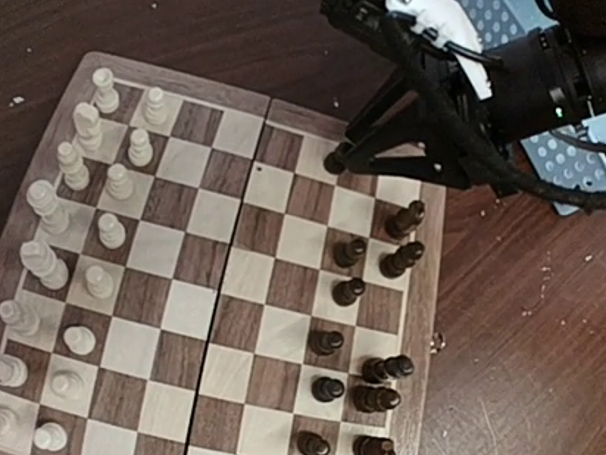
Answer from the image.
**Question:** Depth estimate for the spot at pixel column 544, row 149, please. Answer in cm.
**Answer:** 40.0cm

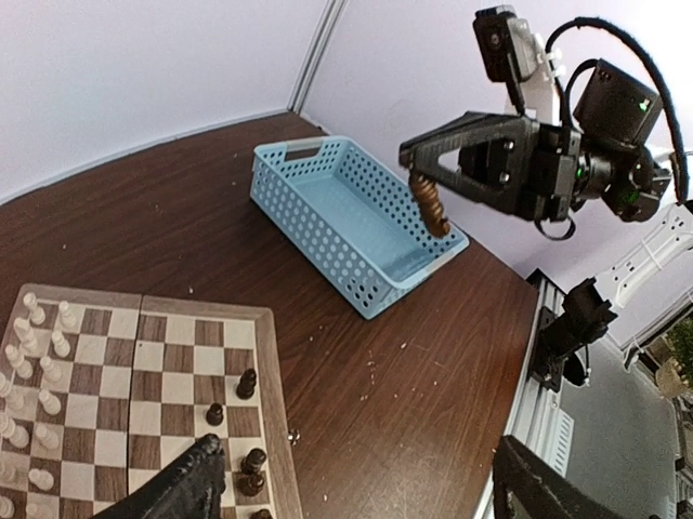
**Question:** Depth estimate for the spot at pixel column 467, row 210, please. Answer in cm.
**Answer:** 79.0cm

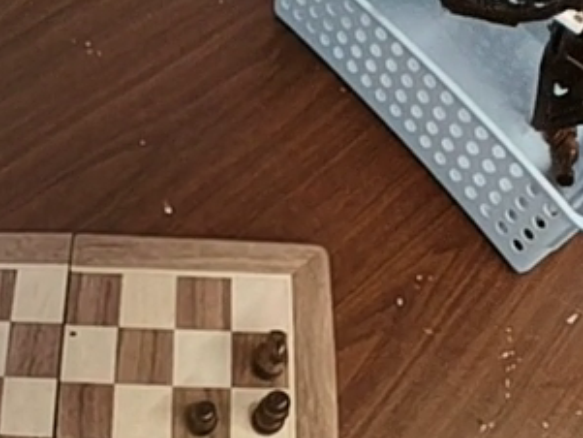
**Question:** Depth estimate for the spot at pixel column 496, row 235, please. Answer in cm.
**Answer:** 40.8cm

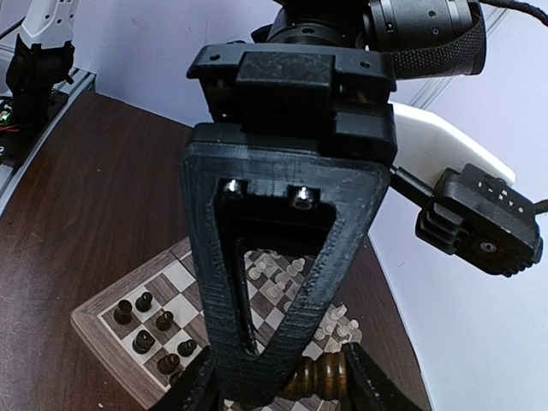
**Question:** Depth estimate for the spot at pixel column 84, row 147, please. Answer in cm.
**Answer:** 37.3cm

